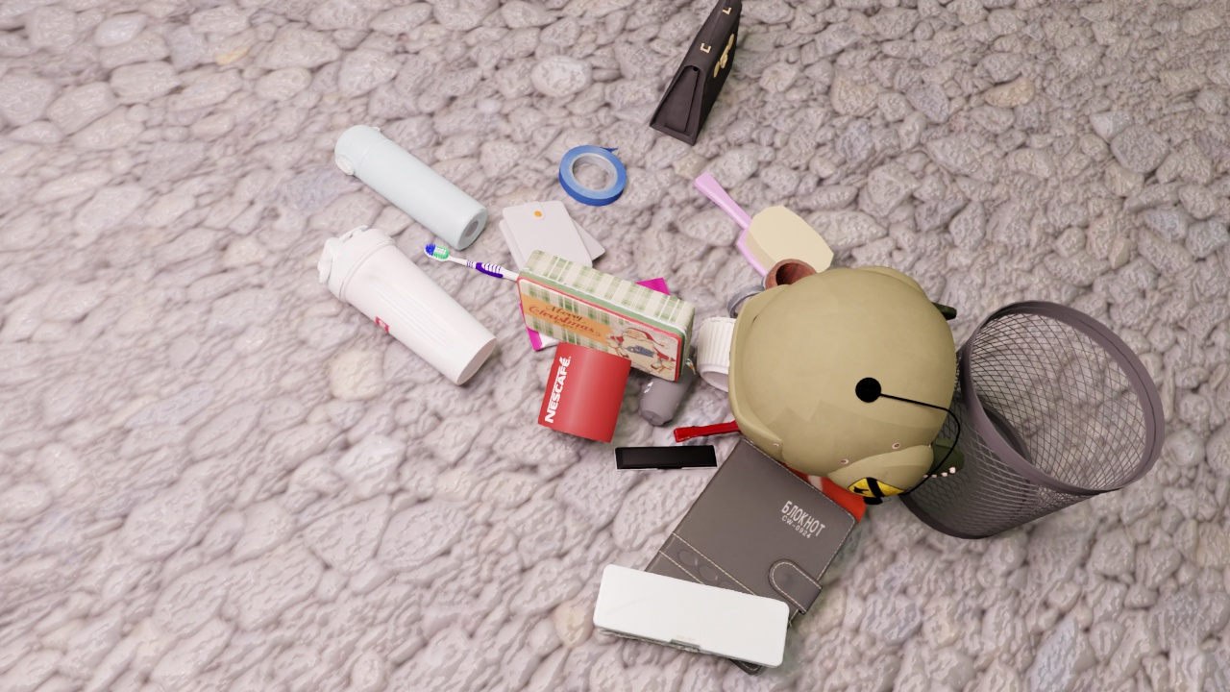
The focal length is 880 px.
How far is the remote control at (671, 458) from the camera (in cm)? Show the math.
Edge pixels: (615, 459), (716, 456)
Real span across the view ≈ 11.8 cm
Span in the image = √((716 - 615)² + (459 - 456)²) = 101 px
Distance = focal length · real span / span in the image = 880 · 11.8 / 101 = 102.8 cm
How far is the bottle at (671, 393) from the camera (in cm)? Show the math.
Edge pixels: (694, 348), (648, 422)
Real span across the view ≈ 10.6 cm
Span in the image = √((694 - 648)² + (422 - 348)²) = 87 px
Distance = focal length · real span / span in the image = 880 · 10.6 / 87 = 107.2 cm
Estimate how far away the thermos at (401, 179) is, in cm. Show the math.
Edge pixels: (340, 136), (480, 233)
Real span across the view ≈ 21.7 cm
Span in the image = √((480 - 340)² + (233 - 136)²) = 170 px
Distance = focal length · real span / span in the image = 880 · 21.7 / 170 = 112.3 cm
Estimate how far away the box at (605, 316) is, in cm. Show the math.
Edge pixels: (516, 282), (691, 346)
Real span across the view ≈ 21.4 cm
Span in the image = √((691 - 516)² + (346 - 282)²) = 186 px
Distance = focal length · real span / span in the image = 880 · 21.4 / 186 = 101.2 cm
